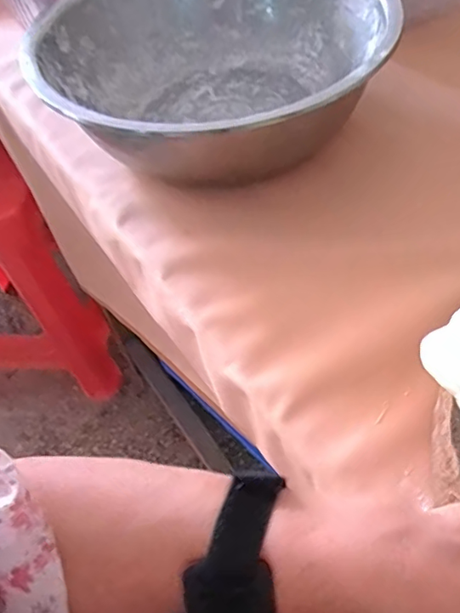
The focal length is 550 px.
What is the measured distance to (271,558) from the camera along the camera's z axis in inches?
8.47

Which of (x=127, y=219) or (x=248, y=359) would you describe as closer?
(x=248, y=359)

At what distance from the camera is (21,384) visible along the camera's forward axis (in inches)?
49.77

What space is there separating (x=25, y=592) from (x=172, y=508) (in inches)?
2.47

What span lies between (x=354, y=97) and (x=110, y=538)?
45.4 cm

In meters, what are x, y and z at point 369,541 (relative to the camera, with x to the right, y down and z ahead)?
(0.056, 0.095, 0.215)

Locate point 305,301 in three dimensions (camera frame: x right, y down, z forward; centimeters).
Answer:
(6.1, -0.4, 43.7)

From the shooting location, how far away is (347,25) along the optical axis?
1.942 ft

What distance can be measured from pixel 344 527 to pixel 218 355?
0.708ft

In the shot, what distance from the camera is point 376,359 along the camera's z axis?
0.395 meters

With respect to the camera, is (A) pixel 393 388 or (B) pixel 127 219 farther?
(B) pixel 127 219

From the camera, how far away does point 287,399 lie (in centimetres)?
38.1

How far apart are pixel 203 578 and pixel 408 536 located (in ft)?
0.280

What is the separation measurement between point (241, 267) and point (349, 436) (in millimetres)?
178

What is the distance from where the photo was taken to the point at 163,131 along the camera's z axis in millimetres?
448

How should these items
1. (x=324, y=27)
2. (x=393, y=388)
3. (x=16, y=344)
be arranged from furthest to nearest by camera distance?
(x=16, y=344) → (x=324, y=27) → (x=393, y=388)

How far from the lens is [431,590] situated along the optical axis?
20.5cm

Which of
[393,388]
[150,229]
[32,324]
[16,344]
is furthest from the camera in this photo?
[32,324]

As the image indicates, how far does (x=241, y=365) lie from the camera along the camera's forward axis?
0.408 meters

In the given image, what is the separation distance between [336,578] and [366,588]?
12mm

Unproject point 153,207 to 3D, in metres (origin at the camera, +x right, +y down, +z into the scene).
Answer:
(-0.070, -0.092, 0.526)

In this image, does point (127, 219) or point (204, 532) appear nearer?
point (204, 532)

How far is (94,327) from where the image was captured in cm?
114.6
